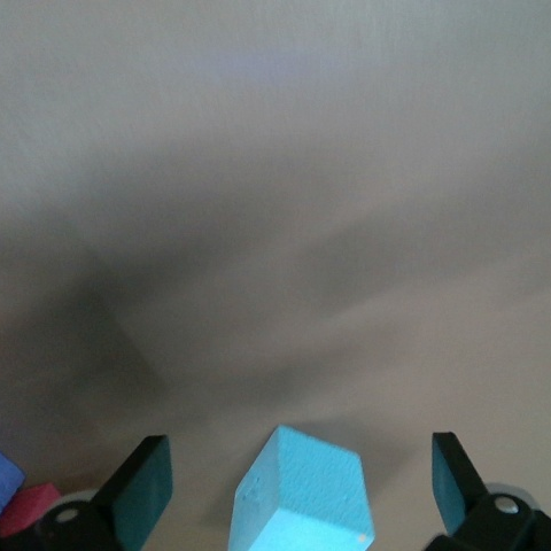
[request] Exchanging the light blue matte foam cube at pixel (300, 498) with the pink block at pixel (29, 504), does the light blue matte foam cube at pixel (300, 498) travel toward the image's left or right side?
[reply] left
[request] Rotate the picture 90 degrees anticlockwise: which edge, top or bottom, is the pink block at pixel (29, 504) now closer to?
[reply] bottom
